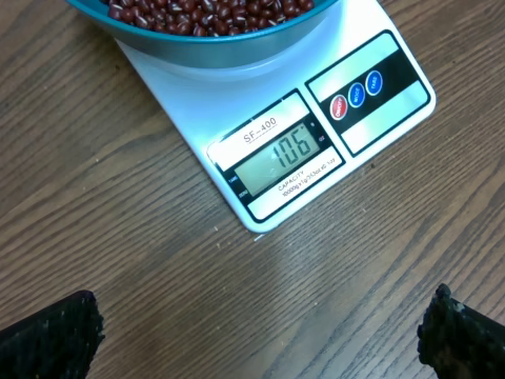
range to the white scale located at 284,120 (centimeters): 20.9
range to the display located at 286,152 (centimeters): 21.0
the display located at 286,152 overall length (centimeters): 5.1
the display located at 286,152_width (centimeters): 2.1
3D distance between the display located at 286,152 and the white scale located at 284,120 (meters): 0.019
